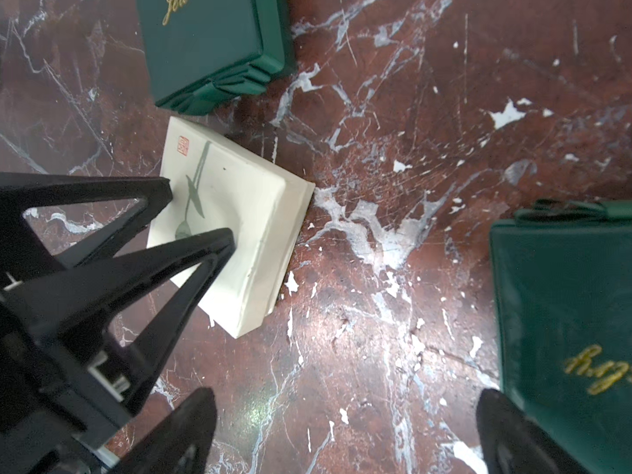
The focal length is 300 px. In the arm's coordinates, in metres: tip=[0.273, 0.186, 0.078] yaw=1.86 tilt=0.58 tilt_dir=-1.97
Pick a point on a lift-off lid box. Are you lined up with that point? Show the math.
Lift-off lid box: at (246, 222)
Spot straight below the gripper: (405, 320)
Gap right in the image ≈ -0.073 m
Gap up in the image ≈ 0.048 m
Image right, in the arm's axes = (cos(yaw), sin(yaw)) = (cos(1.86), sin(1.86)) = (-0.285, 0.958)
Image up, in the arm's axes = (-sin(yaw), cos(yaw)) = (-0.958, -0.285)
Move = gap right × image right + gap up × image up = -0.073 × (-0.285, 0.958) + 0.048 × (-0.958, -0.285) = (-0.025, -0.084) m
Target = tip + move = (0.273, 0.186) + (-0.025, -0.084) = (0.248, 0.102) m
Distance to move = √((-0.025)² + (-0.084)²) = 0.088 m
Lined up (within 0.02 m)? 0.088 ≥ 0.02, so no
